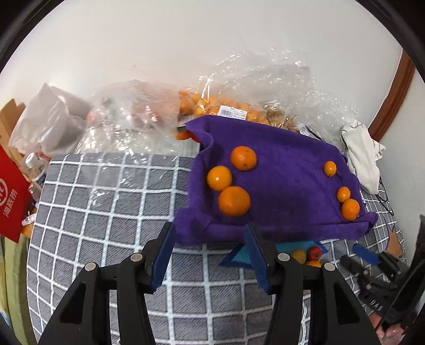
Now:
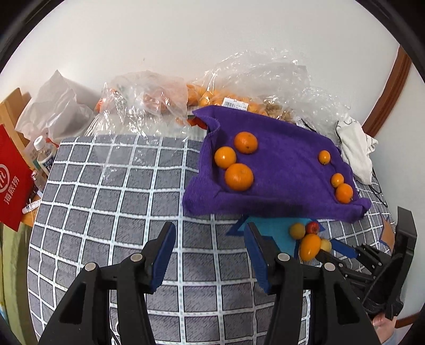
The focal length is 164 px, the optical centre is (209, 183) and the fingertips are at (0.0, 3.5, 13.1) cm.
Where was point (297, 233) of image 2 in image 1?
[297, 258]
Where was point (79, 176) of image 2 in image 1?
[68, 198]
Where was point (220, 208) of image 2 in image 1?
[212, 240]
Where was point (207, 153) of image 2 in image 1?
[198, 175]
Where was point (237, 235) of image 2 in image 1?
[231, 266]
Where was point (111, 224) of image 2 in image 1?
[101, 253]
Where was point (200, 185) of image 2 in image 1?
[190, 215]
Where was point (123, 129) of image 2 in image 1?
[111, 146]
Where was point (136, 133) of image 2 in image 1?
[124, 151]
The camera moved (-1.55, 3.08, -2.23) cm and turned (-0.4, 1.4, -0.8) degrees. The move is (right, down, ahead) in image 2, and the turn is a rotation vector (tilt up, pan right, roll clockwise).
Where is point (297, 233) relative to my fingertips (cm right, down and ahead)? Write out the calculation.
In image 1: (297, 258)
Lens distortion: too large to triangulate
Depth by eye ≈ 19.6 cm
Right of the camera ≈ 12.1 cm
Down from the camera ≈ 6.8 cm
From the fingertips = (right, down, depth) - fingertips = (12.1, 6.8, 19.6) - (0.0, 3.5, 13.1) = (12.1, 3.3, 6.5) cm
Between the fingers? no
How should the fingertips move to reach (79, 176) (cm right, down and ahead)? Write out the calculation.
In image 1: (68, 198)
Lens distortion: too large to triangulate
Depth by eye ≈ 19.7 cm
Right of the camera ≈ -20.5 cm
Down from the camera ≈ -1.2 cm
From the fingertips = (right, down, depth) - fingertips = (-20.5, -1.2, 19.7) - (0.0, 3.5, 13.1) = (-20.5, -4.7, 6.6) cm
Between the fingers? no
